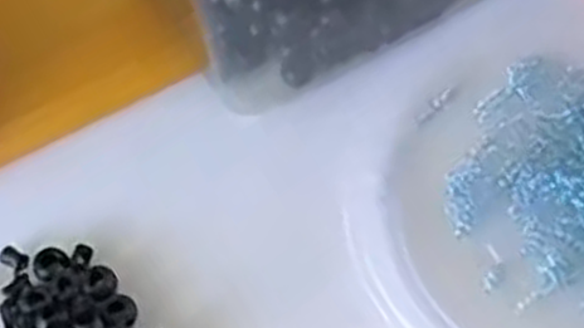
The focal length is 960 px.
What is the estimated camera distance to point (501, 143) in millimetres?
524

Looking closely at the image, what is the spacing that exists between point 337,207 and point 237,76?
0.11m

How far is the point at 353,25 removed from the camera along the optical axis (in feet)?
1.84

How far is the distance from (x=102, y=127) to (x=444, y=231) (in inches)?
8.36

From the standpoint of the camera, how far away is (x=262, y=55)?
0.56 m

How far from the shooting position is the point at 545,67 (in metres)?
0.55

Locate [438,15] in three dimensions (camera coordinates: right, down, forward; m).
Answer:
(0.089, -0.090, 0.581)

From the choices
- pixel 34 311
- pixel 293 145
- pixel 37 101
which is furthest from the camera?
pixel 37 101

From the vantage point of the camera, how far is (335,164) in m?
0.53

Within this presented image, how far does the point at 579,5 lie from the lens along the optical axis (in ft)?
1.89

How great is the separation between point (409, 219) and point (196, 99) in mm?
147

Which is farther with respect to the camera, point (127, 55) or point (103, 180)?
point (127, 55)

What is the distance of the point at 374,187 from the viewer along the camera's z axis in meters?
0.51

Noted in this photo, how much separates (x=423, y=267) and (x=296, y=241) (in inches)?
2.60

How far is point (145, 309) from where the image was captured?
0.49 meters

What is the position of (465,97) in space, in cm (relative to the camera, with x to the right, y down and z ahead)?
(9.9, -3.8, 54.7)

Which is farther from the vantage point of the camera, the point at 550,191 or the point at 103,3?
the point at 103,3

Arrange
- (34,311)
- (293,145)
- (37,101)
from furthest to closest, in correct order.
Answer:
(37,101)
(293,145)
(34,311)

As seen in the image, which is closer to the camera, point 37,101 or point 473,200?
point 473,200

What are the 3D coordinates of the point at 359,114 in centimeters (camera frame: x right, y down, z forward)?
(3.8, -2.8, 54.5)

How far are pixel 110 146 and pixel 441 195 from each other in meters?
0.19

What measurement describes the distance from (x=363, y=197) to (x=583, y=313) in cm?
12.5

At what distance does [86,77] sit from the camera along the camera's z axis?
1.986ft
